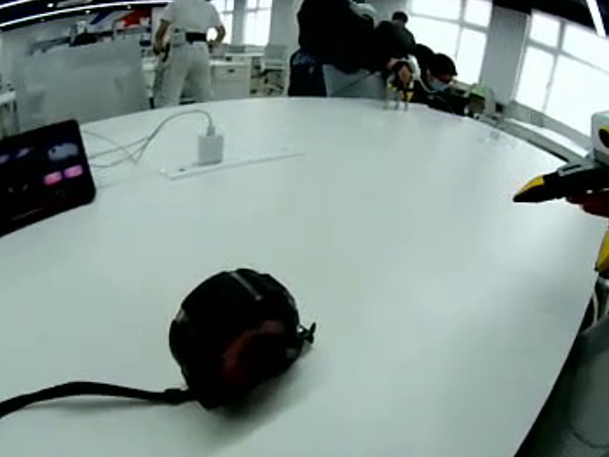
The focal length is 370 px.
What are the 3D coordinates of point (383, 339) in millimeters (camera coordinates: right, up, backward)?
(70, -97, -311)

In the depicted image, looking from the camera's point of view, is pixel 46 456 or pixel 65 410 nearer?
pixel 46 456

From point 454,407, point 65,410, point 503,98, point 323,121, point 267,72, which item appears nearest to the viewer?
point 65,410

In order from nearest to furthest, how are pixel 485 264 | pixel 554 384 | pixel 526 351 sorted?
pixel 554 384
pixel 526 351
pixel 485 264

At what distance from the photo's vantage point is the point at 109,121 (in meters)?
0.949

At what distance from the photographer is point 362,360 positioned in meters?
0.286

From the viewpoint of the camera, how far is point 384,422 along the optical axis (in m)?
0.233

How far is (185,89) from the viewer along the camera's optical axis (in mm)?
2779

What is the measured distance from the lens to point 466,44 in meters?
4.684

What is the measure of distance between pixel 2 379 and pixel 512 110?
5.579 m

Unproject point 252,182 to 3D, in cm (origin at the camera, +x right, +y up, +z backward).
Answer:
(-8.3, 7.6, -58.5)

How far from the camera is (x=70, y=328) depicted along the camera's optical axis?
0.274 meters

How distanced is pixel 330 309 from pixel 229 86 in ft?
11.165

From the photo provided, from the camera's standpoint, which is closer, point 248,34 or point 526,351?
point 526,351

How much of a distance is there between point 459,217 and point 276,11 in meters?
6.235

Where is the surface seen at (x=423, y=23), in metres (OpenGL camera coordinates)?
(1.854, 3.390, -5.050)

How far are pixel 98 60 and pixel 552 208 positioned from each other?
1363 millimetres

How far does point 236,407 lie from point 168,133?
0.745 meters

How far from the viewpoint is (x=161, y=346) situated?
0.273 m

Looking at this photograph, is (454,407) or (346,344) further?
(346,344)

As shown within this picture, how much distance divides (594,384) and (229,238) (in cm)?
46.0

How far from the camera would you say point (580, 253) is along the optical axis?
0.565 meters

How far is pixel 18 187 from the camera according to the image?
418mm
